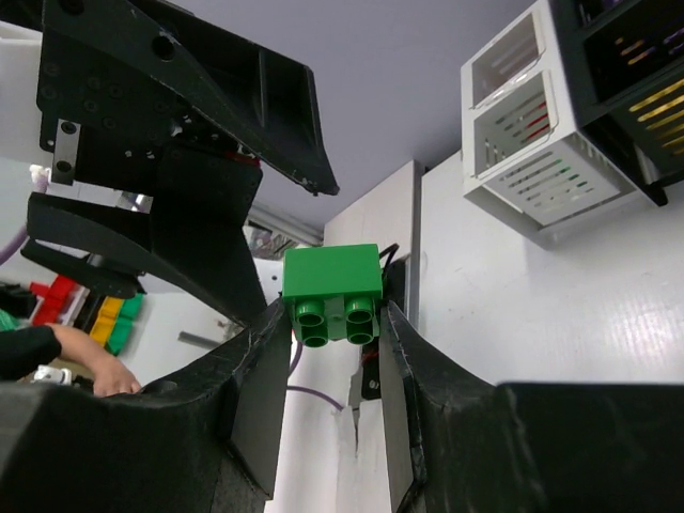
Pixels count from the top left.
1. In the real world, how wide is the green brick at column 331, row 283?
3.1 cm
